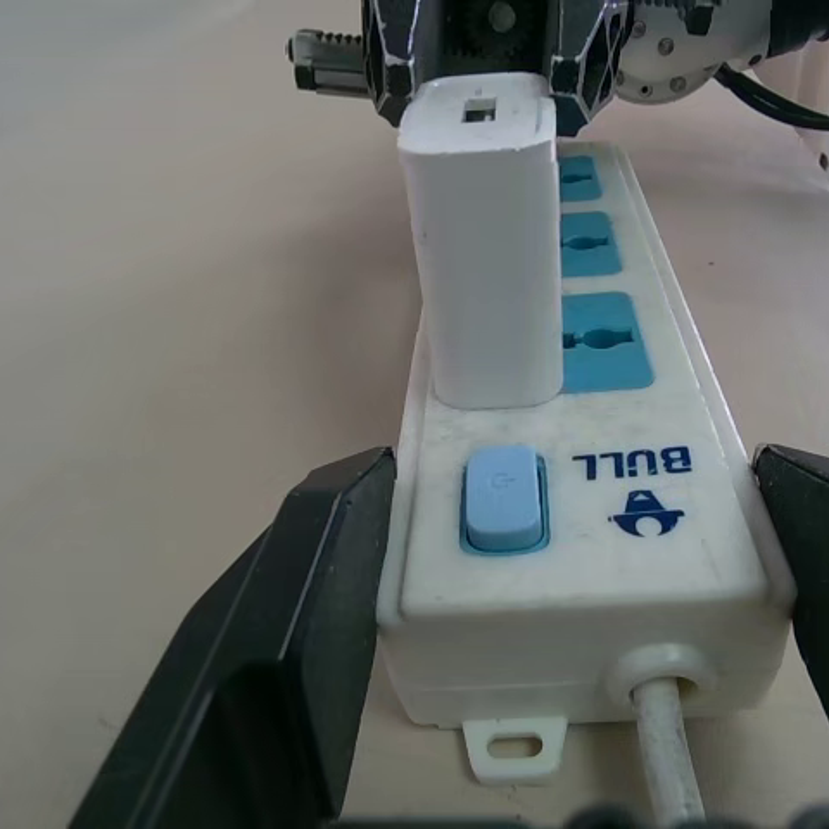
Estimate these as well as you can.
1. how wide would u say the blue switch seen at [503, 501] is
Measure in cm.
1.2
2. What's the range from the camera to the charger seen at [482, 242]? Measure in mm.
102
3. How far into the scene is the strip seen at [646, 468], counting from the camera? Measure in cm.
10.8
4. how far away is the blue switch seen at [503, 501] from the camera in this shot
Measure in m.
0.100
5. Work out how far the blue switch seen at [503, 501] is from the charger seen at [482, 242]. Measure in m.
0.039
